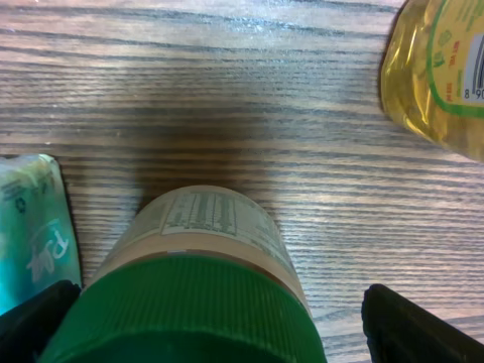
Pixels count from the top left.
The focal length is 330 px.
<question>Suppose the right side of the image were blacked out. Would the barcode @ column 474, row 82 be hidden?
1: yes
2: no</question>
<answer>1</answer>
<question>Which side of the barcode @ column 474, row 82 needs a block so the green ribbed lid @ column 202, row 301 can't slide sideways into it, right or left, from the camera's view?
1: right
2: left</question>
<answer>2</answer>
